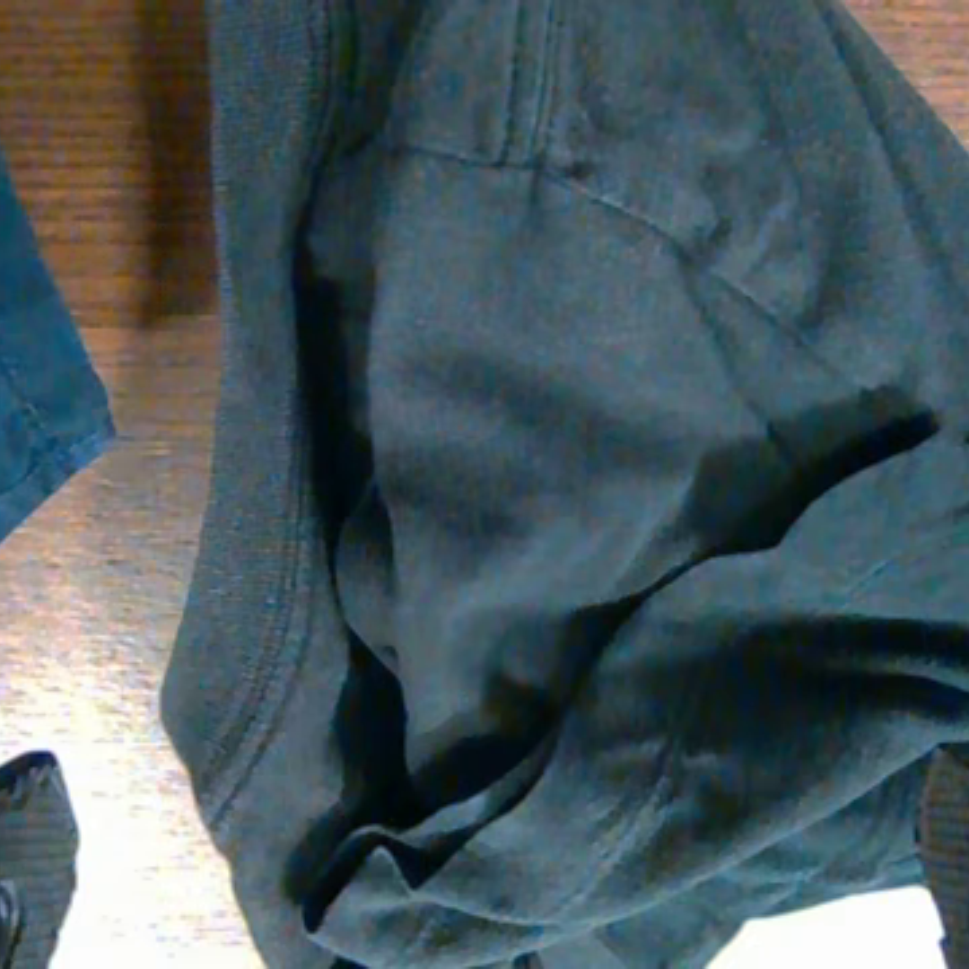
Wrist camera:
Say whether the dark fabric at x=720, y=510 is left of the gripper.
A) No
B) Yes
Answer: A
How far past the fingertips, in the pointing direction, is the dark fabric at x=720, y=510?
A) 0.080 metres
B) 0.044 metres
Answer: A
